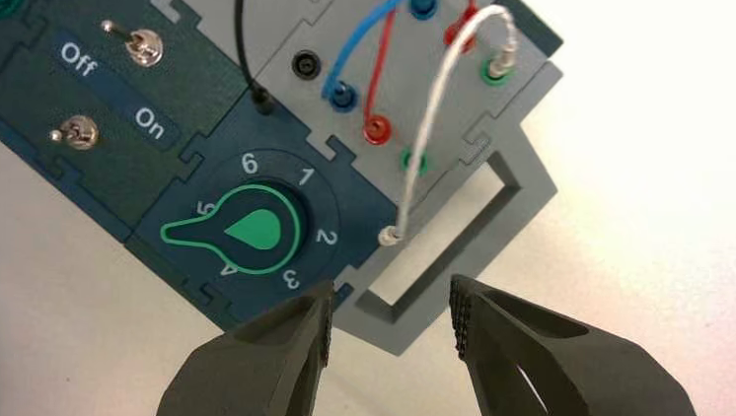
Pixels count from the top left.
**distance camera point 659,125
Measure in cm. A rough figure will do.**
It's about 28 centimetres away.

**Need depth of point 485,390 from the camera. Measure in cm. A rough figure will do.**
About 11 centimetres.

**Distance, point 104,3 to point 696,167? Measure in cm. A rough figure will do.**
It's about 37 centimetres.

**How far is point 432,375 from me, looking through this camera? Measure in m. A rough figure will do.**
Point 432,375 sits about 0.31 metres away.

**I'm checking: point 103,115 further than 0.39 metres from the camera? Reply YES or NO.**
NO

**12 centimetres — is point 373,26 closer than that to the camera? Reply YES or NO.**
NO

